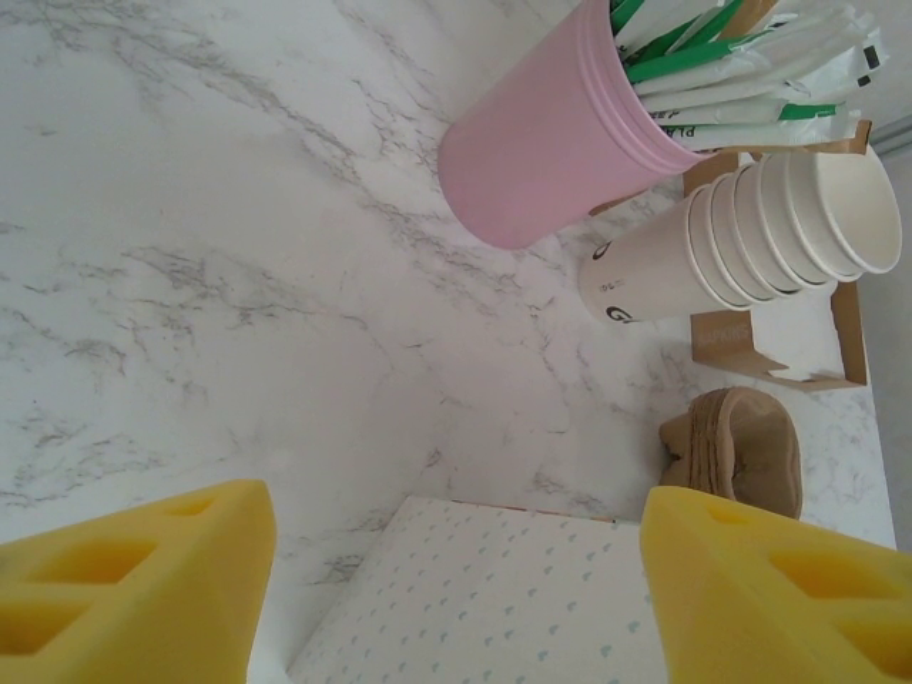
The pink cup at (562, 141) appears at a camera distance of 30 cm.
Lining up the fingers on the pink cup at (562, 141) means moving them 5 cm right and 2 cm up.
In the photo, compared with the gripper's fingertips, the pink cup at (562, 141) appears higher.
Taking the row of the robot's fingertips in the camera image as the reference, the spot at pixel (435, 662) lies below it.
